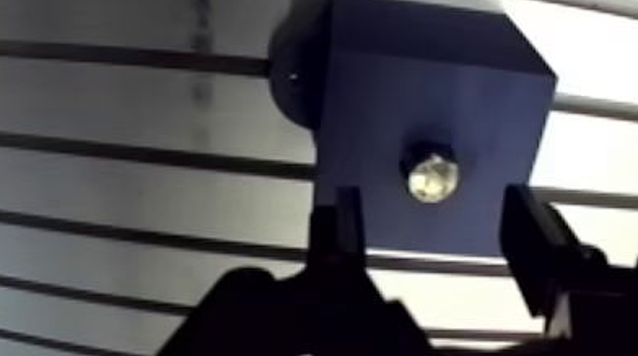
Prompt: Let me know the depth of the point at 248,5.
Response: 25.1cm.

Prompt: I want to know how far the point at 178,91 is from the camera.
Response: 27.3cm.

Prompt: dist the point at 178,91 to the point at 393,47?
Response: 11.7cm.

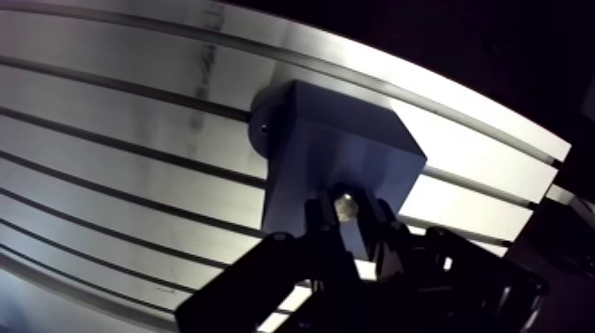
Prompt: Let me know the depth of the point at 423,65.
Response: 22.3cm.

Prompt: I want to know how far the point at 259,214 is from the camera.
Response: 28.0cm.

Prompt: dist the point at 423,65 to the point at 259,214?
Response: 17.5cm.

